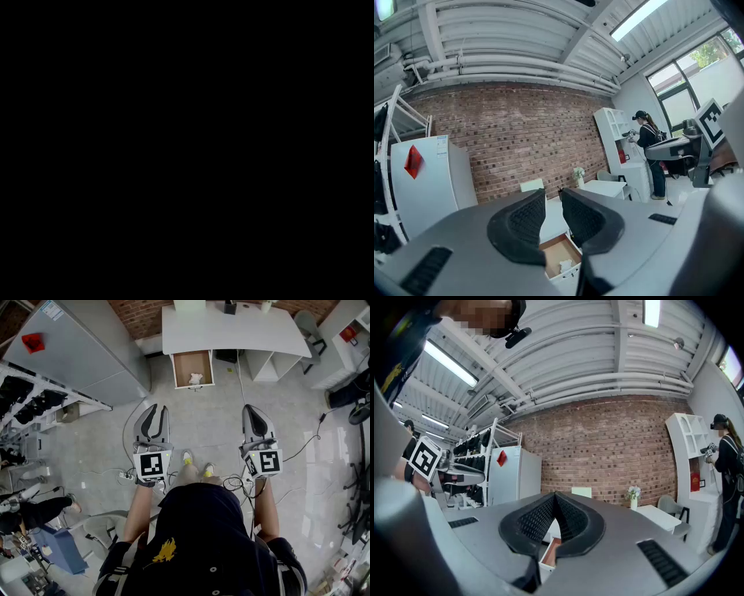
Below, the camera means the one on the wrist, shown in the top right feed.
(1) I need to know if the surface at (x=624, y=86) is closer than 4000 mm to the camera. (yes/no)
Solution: Yes.
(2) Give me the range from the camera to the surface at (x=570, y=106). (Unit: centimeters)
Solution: 177.1 cm.
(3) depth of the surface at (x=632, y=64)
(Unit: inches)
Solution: 75.9 in.
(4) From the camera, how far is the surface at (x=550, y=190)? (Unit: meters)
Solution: 1.277 m.
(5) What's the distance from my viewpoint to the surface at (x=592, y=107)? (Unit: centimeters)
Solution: 211.5 cm.
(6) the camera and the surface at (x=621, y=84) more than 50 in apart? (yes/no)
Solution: Yes.
